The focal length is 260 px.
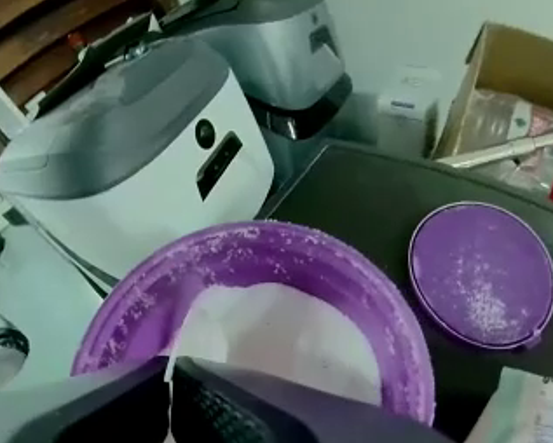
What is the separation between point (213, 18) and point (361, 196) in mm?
727

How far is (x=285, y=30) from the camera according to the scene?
723mm

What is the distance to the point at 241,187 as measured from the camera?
55.2cm

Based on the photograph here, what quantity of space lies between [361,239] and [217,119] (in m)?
0.320

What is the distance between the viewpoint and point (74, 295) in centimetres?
144.2

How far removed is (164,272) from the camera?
0.152m

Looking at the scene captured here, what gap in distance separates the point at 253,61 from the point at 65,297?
1912mm

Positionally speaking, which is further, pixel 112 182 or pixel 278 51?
pixel 278 51

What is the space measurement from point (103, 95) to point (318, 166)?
0.337 meters

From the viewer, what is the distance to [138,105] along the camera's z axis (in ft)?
1.060

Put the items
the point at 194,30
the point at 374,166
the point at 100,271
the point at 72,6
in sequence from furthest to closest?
the point at 72,6
the point at 194,30
the point at 100,271
the point at 374,166

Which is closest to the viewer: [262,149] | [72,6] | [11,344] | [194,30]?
[11,344]

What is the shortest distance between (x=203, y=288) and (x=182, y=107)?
32.6 cm

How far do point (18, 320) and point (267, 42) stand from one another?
8.218ft

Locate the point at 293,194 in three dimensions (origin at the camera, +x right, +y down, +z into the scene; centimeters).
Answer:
(2.5, -3.8, 39.2)

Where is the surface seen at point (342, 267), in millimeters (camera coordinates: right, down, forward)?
(32, 22, 131)

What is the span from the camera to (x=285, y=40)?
74.1 centimetres

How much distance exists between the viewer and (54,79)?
1.001 meters

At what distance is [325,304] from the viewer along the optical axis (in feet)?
0.544

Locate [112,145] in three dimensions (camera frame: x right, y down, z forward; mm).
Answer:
(-214, -108, 303)

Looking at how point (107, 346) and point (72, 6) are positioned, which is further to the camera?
point (72, 6)

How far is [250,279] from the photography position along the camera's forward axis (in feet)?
0.602

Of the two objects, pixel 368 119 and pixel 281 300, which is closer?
pixel 281 300
